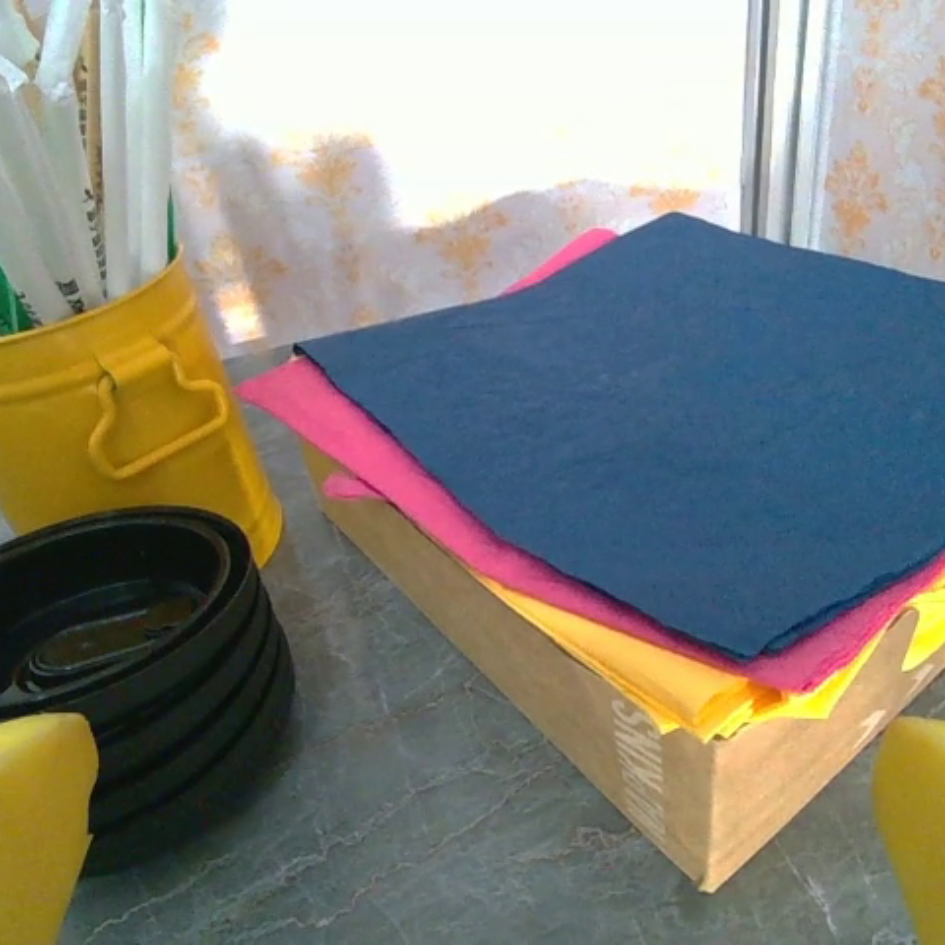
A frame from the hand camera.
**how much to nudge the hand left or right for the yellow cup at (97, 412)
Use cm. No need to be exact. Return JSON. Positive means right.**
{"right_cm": -12}

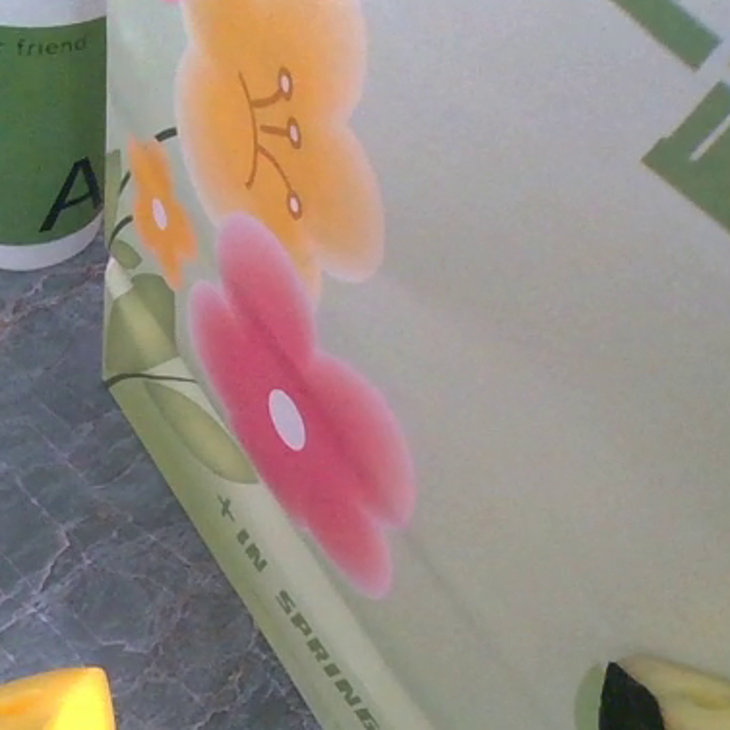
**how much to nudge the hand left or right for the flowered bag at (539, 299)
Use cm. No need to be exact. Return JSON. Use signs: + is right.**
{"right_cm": 2}

